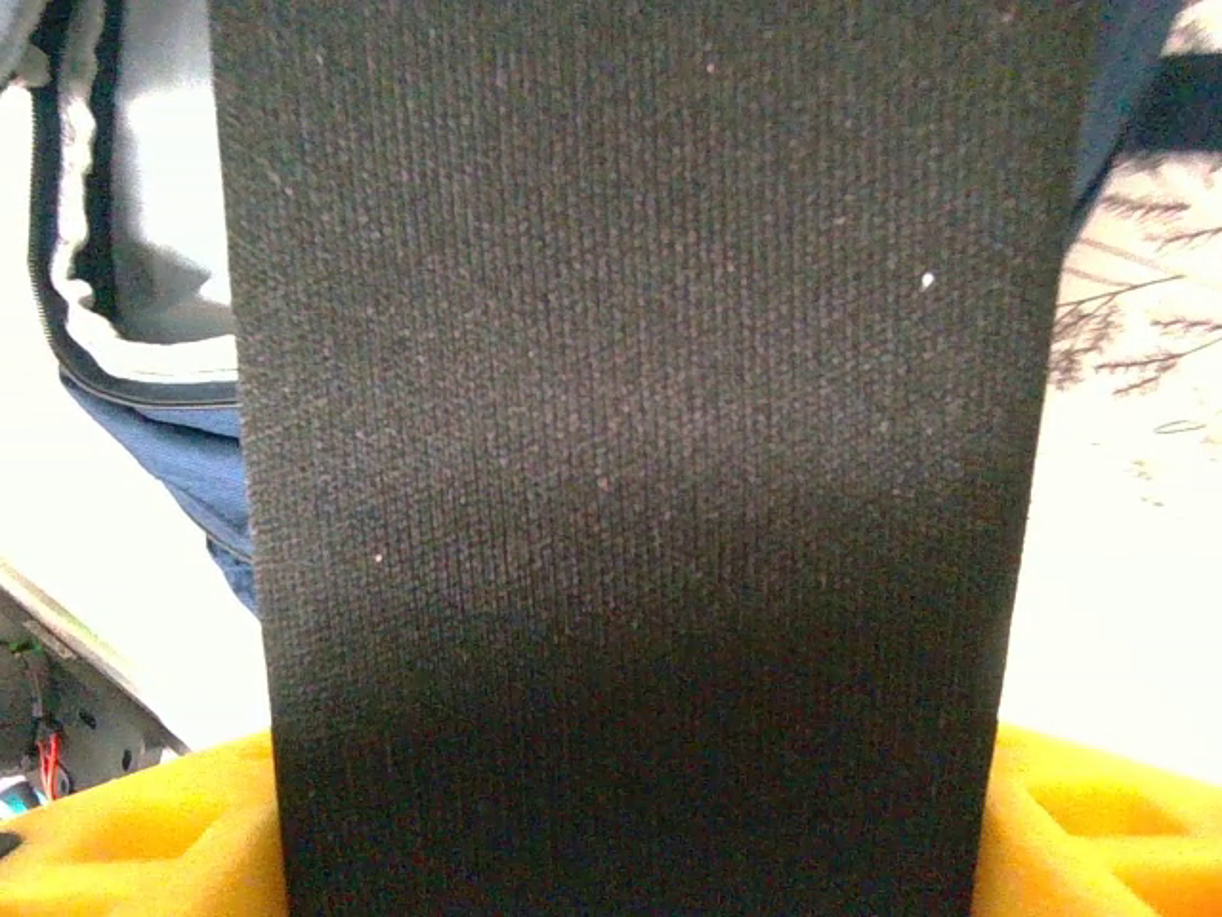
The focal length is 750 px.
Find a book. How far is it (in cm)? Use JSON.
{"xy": [632, 383], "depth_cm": 5.8}
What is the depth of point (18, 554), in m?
0.401
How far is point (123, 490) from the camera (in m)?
0.357
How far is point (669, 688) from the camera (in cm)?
6.2
